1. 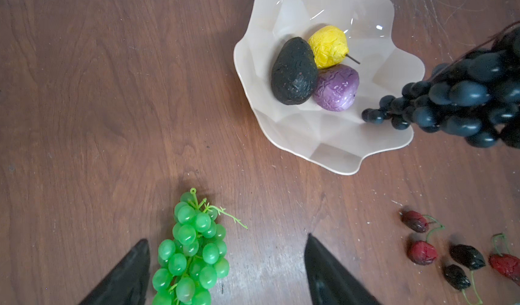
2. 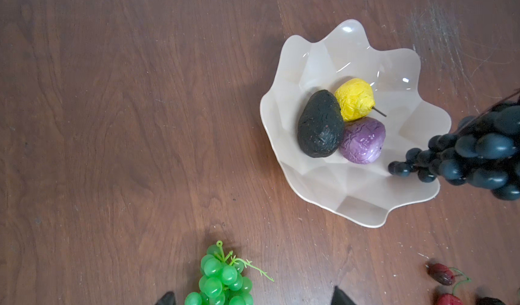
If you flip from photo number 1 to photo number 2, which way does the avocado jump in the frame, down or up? down
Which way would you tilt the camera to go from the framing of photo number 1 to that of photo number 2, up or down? up
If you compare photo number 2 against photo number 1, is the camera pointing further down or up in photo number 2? up
